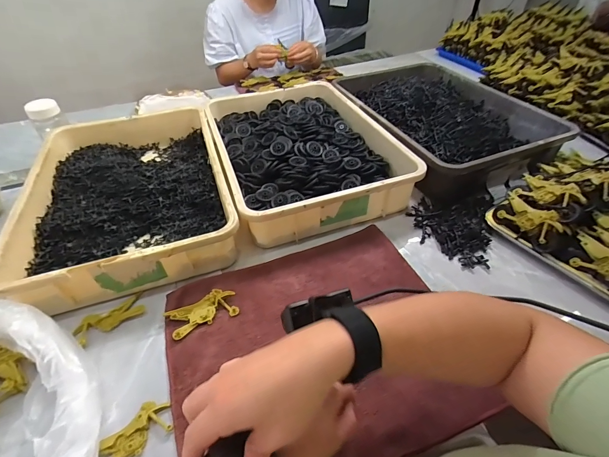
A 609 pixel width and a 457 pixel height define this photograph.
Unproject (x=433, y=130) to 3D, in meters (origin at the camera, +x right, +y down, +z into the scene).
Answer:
(0.319, -0.241, 0.804)

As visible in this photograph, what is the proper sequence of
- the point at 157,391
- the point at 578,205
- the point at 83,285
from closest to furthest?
1. the point at 157,391
2. the point at 83,285
3. the point at 578,205

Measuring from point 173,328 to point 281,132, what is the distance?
1.493 ft

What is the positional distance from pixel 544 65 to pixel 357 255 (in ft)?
2.733

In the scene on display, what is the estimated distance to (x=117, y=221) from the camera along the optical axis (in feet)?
2.000

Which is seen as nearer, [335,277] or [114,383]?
[114,383]

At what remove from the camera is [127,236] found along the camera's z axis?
2.002 ft

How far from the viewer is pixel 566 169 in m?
0.603

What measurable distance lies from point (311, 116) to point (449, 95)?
15.72 inches

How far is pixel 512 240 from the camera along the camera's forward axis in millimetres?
580

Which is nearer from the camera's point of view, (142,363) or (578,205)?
(142,363)

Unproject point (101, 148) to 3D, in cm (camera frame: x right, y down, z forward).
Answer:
(-49.4, -19.5, 79.0)

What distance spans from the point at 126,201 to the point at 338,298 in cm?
50.7

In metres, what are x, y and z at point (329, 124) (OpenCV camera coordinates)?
(0.061, -0.257, 0.807)

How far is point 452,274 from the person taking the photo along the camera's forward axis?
548 millimetres

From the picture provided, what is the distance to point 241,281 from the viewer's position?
54.6 centimetres

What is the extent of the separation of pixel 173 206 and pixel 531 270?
2.161 ft

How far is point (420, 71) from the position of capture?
0.917m

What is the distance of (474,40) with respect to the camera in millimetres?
1146

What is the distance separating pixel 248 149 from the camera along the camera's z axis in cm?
72.5

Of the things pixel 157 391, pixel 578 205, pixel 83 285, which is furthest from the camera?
pixel 578 205

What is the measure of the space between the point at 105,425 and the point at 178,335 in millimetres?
129

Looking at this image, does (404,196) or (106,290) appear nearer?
(106,290)
